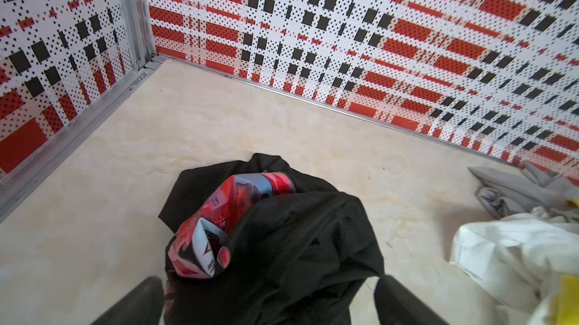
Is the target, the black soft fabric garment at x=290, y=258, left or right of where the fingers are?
I'd say right.
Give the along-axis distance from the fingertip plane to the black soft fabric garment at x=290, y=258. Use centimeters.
Roughly 6.4 cm.
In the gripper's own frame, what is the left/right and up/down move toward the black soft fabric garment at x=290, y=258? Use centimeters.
The gripper should go 1.9 cm right and 5.5 cm down.
